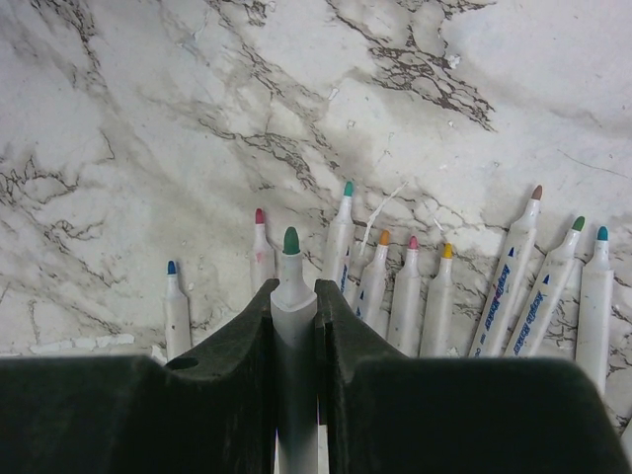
As far as I can tell, point [334, 264] is 189 millimeters from the camera.
Going straight from point [334, 264] to point [419, 231] covers 46 millimeters.
The camera's distance to point [533, 314] comes out to 186 millimeters.
From where the picture was taken, point [419, 231] is about 195 millimeters away.
Along the camera's viewing axis, point [119, 100] is 200 millimeters out.
The distance between the lens and point [246, 205] is 201 millimeters.
